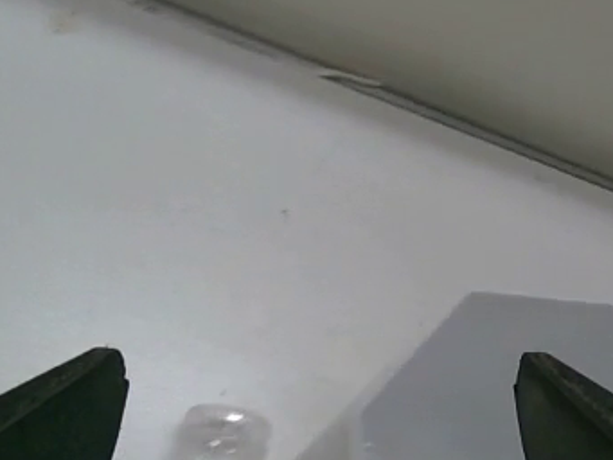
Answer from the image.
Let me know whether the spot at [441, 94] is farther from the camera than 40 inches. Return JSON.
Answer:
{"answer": false}
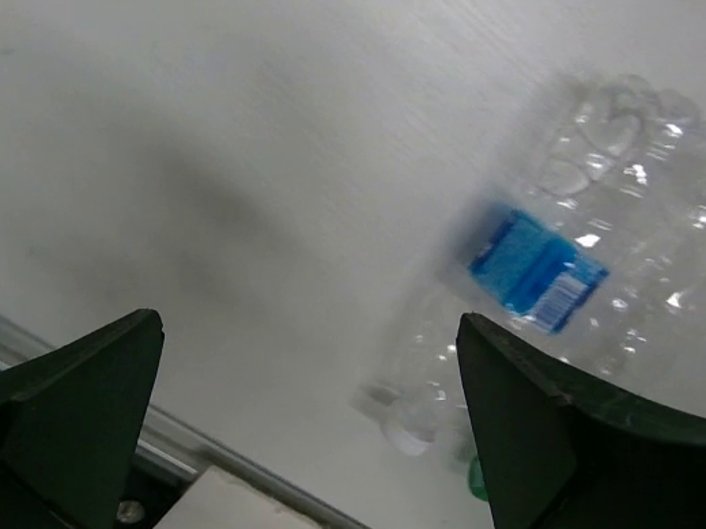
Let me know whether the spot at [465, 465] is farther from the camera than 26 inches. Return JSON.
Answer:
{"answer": false}
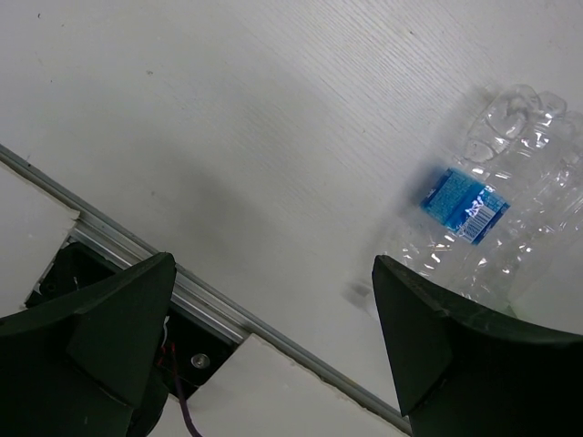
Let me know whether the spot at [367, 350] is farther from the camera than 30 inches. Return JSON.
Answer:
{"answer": false}
